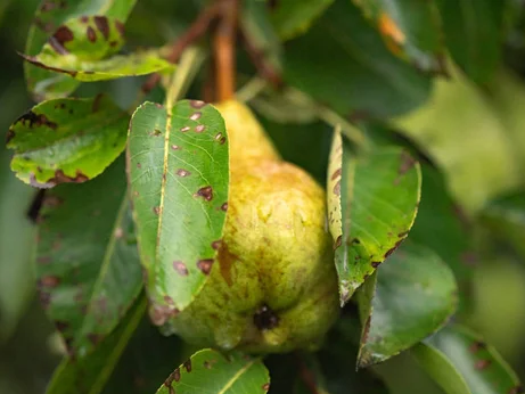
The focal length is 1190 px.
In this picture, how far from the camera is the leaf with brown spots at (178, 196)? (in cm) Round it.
That's 39 cm.
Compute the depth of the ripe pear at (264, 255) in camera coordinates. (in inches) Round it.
I'd say 16 in.
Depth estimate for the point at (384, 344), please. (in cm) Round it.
Looks like 42 cm.
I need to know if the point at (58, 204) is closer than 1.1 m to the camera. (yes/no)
Yes
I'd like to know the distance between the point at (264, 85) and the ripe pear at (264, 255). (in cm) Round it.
Straight line: 16 cm.
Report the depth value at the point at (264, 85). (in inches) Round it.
Around 22 in.
